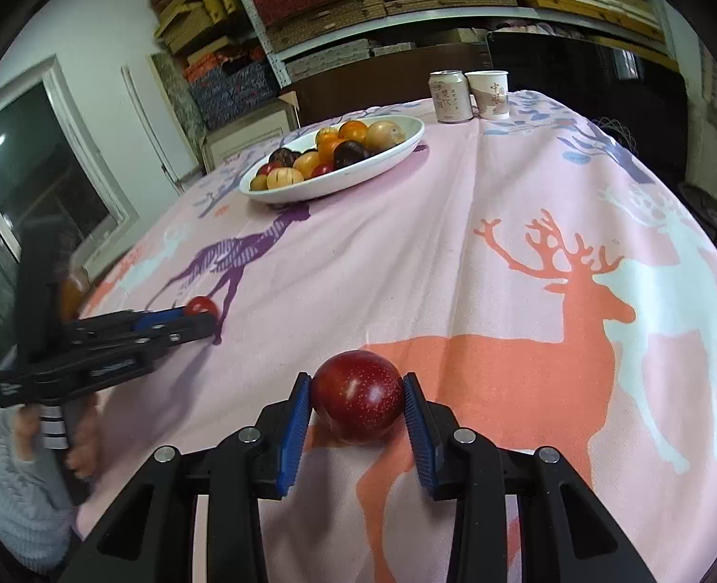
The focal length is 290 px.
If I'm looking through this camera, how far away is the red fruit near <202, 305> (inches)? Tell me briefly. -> About 7.8 in.
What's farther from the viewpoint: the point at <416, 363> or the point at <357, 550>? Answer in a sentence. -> The point at <416, 363> lies farther out.
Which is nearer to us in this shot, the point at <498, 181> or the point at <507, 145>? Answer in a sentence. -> The point at <498, 181> sits closer.
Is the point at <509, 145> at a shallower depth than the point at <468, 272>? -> No
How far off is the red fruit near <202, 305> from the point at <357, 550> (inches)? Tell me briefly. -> roughly 7.5 in
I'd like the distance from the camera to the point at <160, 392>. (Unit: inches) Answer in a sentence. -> It's about 7.0 in away.
